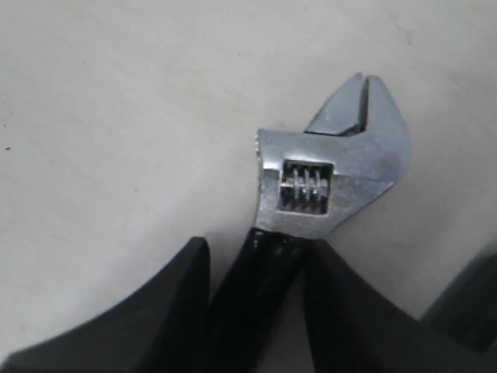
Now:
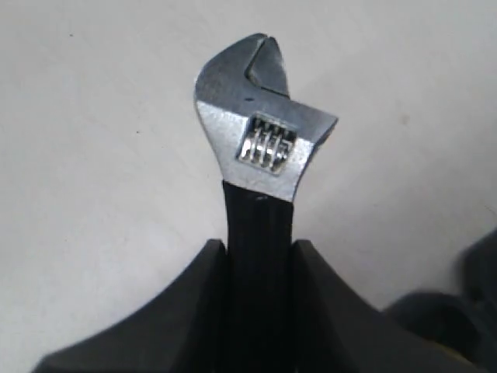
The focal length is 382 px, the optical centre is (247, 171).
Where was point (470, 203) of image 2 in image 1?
out of view
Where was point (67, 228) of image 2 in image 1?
out of view
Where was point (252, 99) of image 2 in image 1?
moved
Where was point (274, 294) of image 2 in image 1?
moved
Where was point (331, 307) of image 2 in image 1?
on the gripper
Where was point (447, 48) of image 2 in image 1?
out of view
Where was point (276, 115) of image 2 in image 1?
moved
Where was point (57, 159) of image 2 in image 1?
out of view
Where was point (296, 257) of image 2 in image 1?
on the gripper
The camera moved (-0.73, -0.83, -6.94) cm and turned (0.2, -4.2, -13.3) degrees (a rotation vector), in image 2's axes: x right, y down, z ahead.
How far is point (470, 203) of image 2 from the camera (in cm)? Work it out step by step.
Match in image 1: out of view, so can't triangulate
Depth by eye ≈ 19.3 cm
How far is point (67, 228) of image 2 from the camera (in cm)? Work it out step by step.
Match in image 1: out of view, so can't triangulate
Depth by eye ≈ 19.8 cm
